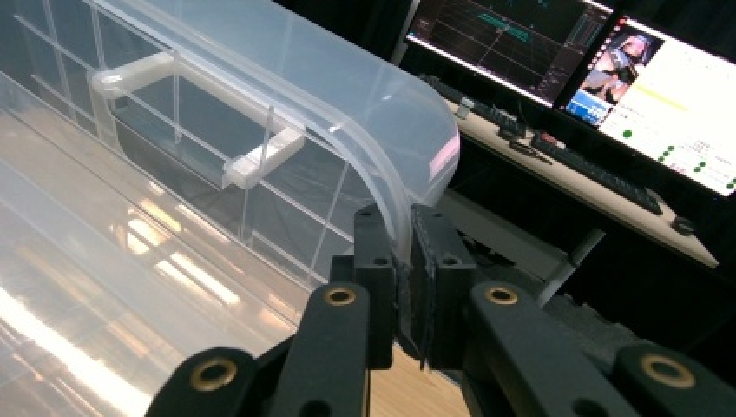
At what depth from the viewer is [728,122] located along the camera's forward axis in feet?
3.885

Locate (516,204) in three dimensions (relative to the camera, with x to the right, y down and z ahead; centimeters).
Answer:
(73.4, -2.2, 185.4)

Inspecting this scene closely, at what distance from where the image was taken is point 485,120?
4.162ft

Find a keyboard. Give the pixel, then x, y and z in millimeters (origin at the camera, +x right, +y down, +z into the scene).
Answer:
[599, 171], at (787, -127, 1270)

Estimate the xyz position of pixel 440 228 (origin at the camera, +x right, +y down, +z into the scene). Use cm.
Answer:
(1.8, 0.5, 9.2)

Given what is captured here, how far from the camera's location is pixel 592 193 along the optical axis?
40.32 inches

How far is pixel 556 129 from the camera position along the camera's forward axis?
1420mm

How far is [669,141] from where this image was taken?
1261 millimetres

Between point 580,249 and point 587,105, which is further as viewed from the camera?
point 580,249

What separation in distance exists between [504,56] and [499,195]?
70.9 centimetres

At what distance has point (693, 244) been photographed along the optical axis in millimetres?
1021

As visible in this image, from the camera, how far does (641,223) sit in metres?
0.973

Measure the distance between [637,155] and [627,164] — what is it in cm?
7.3

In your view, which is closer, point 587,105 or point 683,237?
point 683,237

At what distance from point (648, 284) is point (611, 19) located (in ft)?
4.193

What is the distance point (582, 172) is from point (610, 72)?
388mm

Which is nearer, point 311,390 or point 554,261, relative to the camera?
point 311,390

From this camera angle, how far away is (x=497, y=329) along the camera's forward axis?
61 millimetres
